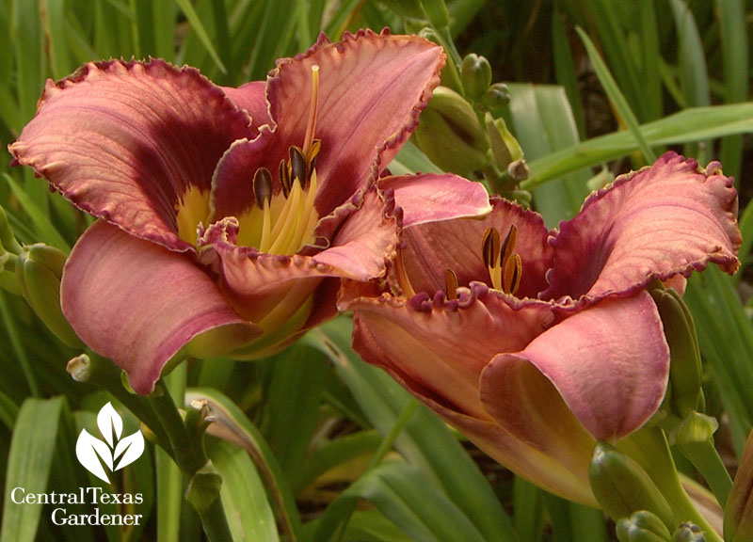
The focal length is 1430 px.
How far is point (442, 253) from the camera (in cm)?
43.7
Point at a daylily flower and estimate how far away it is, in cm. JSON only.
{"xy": [232, 193], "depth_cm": 43.4}
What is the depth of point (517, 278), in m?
0.427
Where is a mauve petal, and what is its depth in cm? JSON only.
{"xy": [132, 141], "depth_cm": 41.2}
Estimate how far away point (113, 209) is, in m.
0.386
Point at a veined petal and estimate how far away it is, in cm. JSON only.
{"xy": [457, 368], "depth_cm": 39.0}
